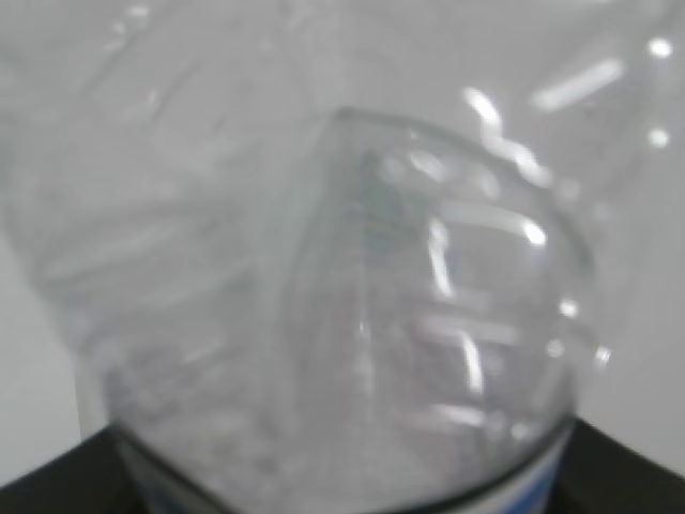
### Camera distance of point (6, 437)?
About 355 mm.

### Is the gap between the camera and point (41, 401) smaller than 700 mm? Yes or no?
Yes.

